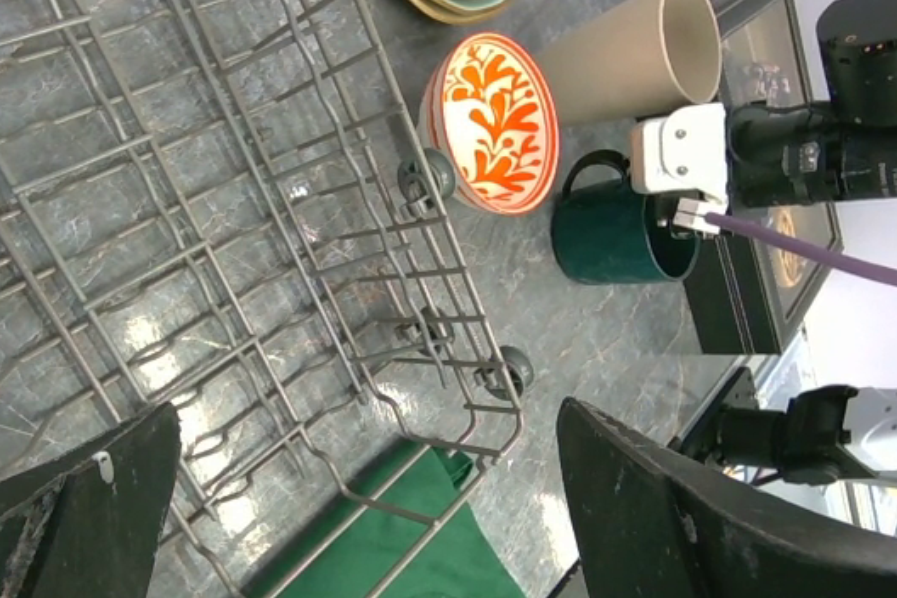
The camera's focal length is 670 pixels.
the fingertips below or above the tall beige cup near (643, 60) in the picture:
Below.
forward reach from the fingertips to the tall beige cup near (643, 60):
33.2 centimetres.
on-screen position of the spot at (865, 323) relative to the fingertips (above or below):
Above.
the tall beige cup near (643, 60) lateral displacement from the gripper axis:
Right 17.7 centimetres.
